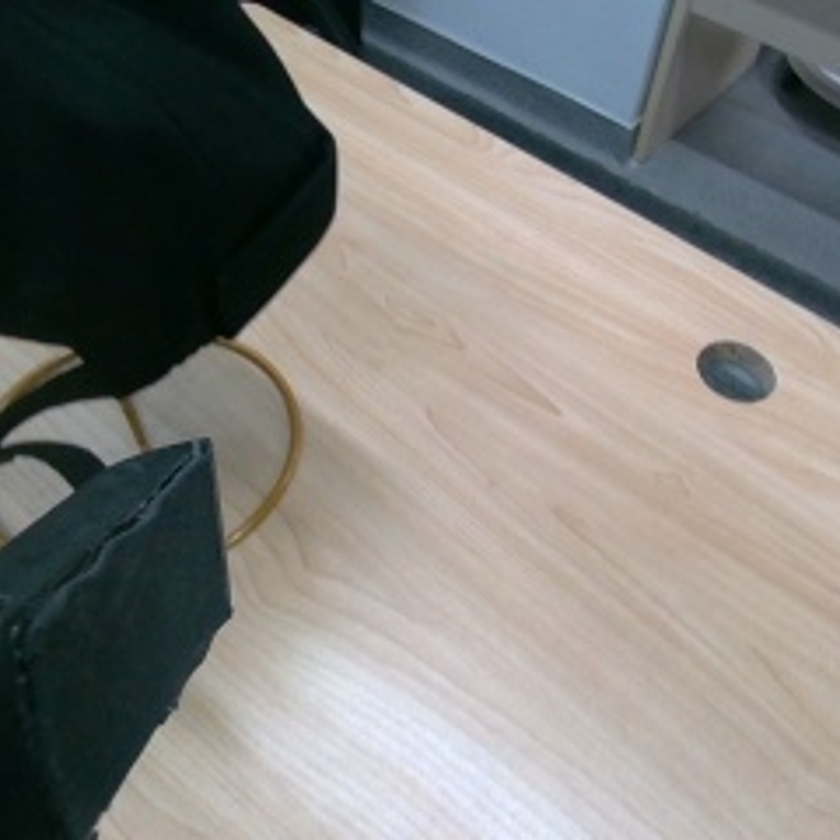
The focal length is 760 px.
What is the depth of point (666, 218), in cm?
159.0
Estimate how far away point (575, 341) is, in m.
0.47
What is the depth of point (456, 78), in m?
1.76
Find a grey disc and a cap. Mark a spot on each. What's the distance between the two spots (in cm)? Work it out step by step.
Grey disc: at (733, 369), depth ≈ 47.7 cm
Cap: at (26, 173), depth ≈ 19.3 cm
Gap across the image ≈ 26.8 cm
Depth gap = 47.7 - 19.3 = 28.4 cm
Straight-line distance = sqrt(gap across the image^2 + depth gap^2) = sqrt(26.8^2 + 28.4^2) = 39.0 cm
